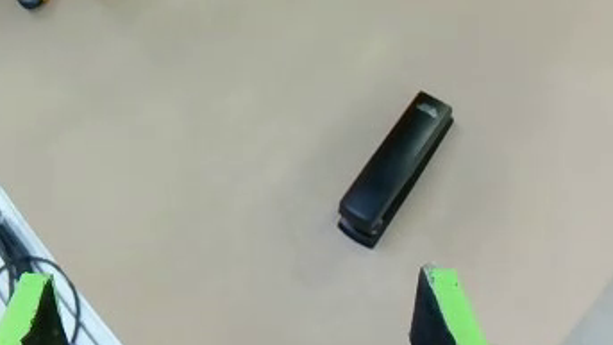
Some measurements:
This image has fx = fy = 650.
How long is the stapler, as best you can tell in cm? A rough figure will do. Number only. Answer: 12
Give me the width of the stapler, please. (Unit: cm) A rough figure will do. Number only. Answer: 4
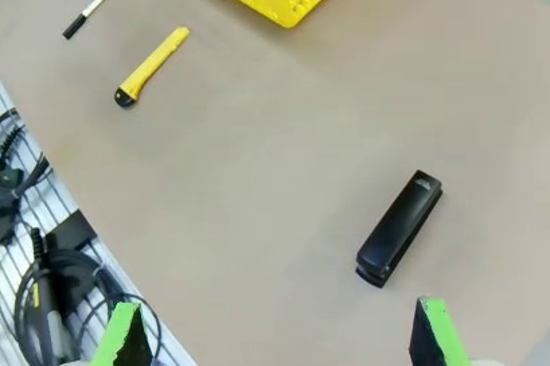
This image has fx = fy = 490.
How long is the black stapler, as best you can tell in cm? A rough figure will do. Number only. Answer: 12
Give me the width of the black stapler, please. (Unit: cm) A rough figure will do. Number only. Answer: 3
